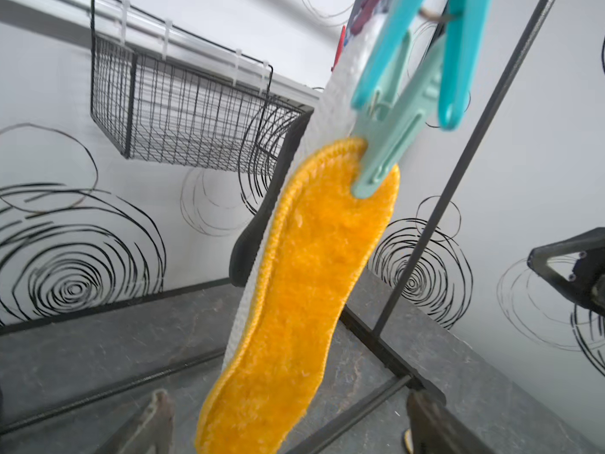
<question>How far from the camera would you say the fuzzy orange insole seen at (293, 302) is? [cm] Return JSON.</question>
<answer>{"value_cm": 13.6}</answer>
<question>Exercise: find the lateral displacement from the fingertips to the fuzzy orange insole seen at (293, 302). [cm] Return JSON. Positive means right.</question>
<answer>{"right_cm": 0.2}</answer>
